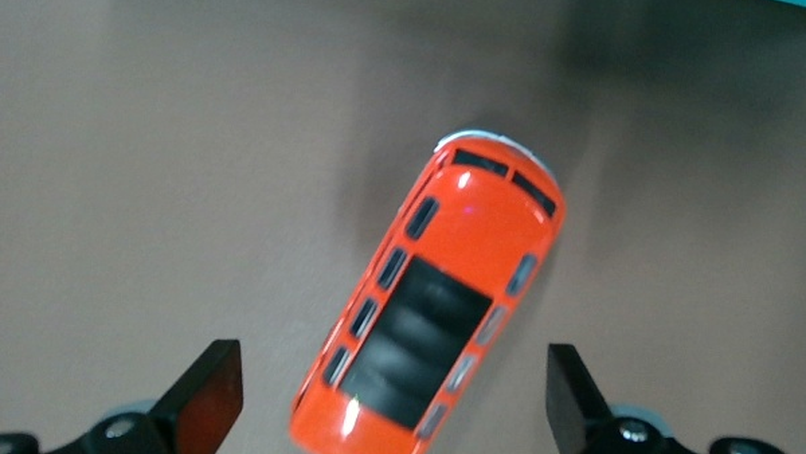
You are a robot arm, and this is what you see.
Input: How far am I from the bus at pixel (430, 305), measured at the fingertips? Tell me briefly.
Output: The straight-line distance between the gripper tips and the bus at pixel (430, 305) is 0.8 in.
